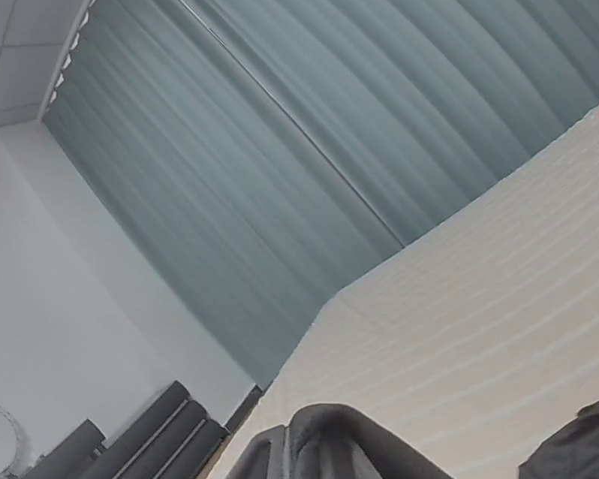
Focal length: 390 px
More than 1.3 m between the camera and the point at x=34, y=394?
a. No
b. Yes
b

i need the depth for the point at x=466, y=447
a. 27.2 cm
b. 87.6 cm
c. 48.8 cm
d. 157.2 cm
c

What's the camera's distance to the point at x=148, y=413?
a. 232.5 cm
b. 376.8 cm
a

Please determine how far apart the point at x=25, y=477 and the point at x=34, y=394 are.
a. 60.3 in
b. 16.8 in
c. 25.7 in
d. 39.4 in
c

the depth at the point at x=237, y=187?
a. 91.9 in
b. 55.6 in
a

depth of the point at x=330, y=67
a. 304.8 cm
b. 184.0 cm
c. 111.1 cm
b

